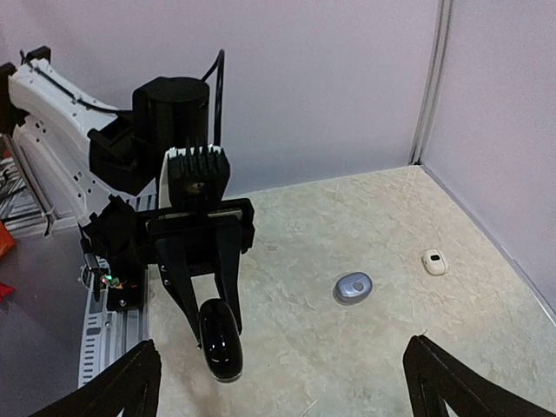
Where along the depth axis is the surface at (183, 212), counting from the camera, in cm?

22.3 cm

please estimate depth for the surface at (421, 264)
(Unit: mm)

511 mm

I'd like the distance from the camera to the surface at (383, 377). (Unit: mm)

357 mm

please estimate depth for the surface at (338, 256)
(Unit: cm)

53.3 cm

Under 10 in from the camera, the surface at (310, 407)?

No

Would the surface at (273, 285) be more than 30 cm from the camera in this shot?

Yes

